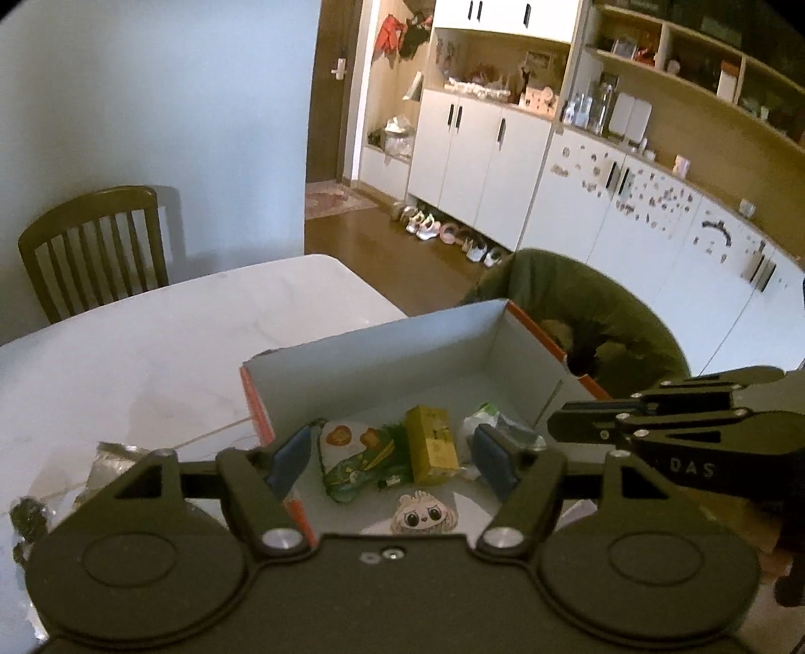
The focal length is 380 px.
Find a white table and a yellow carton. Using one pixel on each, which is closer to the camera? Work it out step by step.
White table: at (176, 342), depth: about 41.2 cm
Yellow carton: at (431, 443), depth: about 32.2 cm
Compare the depths: 32.2 < 41.2
Closer: yellow carton
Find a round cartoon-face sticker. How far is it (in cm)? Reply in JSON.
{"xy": [425, 513], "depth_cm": 27.5}
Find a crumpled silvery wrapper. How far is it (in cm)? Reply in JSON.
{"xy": [108, 453], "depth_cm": 24.5}
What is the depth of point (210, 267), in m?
1.190
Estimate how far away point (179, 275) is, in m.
1.127
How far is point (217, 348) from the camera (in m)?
0.419
